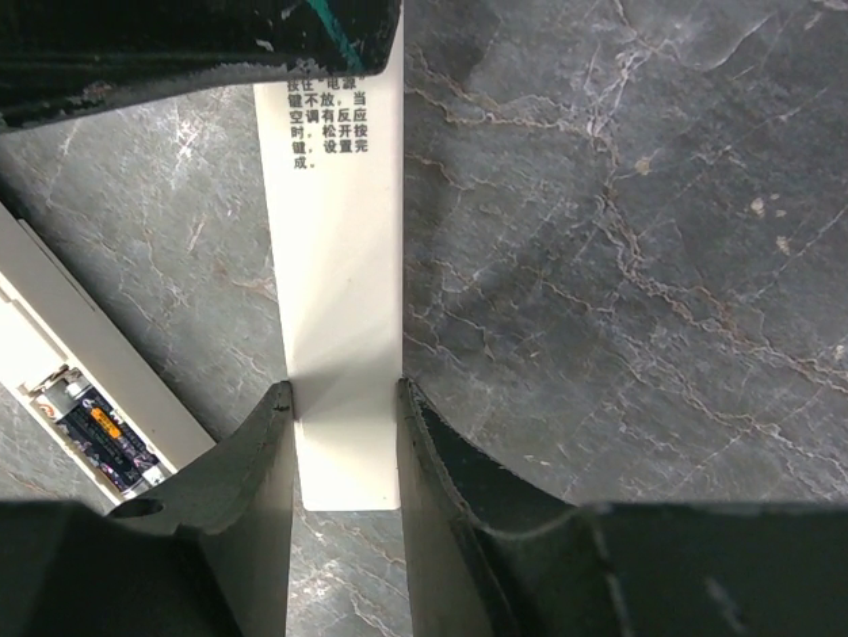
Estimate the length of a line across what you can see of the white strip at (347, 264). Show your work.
True size ≈ 2.8 cm
Endpoints: (275, 264), (401, 264)
Size in the image = 401 - 275 = 126 px
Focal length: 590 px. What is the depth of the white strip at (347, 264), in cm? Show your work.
Distance from the camera = focal length · true size / size in the image = 590 · 2.8 / 126 = 13.1 cm
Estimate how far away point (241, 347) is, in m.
0.171
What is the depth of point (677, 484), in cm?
15.7
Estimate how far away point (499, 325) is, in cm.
15.0
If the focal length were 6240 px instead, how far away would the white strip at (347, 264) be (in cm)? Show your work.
Distance from the camera = focal length · true size / size in the image = 6240 · 2.8 / 126 = 138.7 cm
